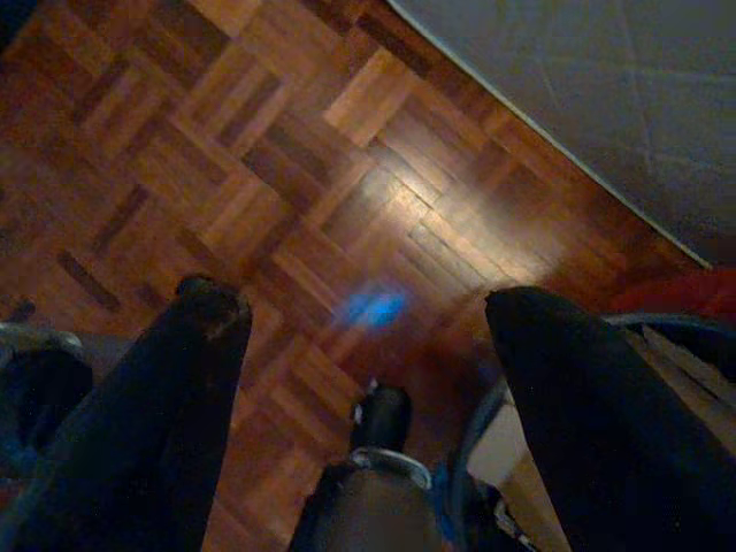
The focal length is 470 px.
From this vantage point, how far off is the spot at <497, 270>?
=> roughly 63.9 cm
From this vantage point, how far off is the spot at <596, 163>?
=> roughly 58.9 cm
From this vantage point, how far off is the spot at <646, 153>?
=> roughly 48.6 cm
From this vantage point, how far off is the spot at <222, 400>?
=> roughly 8.3 cm
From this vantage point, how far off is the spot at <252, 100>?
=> roughly 66.2 cm
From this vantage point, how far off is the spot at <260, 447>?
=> roughly 68.2 cm
